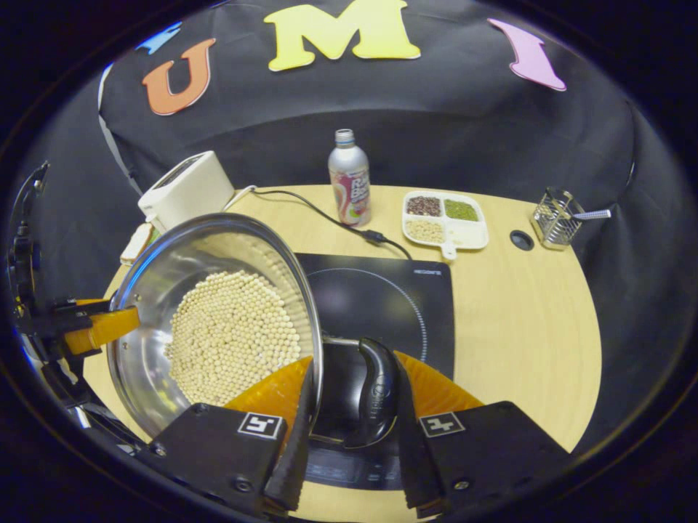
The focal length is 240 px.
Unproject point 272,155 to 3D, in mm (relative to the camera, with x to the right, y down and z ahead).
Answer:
(-226, -357, 600)

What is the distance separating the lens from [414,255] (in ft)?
1.236

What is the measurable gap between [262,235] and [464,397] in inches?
7.17

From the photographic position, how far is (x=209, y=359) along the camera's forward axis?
187 millimetres

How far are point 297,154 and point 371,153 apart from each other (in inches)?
8.24

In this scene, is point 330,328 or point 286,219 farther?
point 286,219

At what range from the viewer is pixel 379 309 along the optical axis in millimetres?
270

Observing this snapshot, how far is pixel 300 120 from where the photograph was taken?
49.9 centimetres

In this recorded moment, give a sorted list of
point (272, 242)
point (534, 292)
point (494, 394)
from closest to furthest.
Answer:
point (272, 242), point (494, 394), point (534, 292)

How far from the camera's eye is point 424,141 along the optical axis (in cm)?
48.9

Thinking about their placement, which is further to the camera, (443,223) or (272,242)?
(443,223)

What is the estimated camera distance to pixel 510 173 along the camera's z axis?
0.479m

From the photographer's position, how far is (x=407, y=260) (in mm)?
310

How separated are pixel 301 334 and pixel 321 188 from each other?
18.50 inches

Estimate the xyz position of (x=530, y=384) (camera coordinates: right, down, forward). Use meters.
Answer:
(0.243, 0.185, 0.197)

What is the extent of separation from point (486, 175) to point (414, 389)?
0.636 m

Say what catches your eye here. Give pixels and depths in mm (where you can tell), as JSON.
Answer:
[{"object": "power cable", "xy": [319, 211]}, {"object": "wire basket", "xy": [555, 219]}, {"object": "black induction cooktop", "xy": [384, 305], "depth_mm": 272}, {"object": "pot", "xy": [158, 364]}, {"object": "metal bottle", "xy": [350, 177], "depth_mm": 344}]

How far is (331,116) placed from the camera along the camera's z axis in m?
0.480
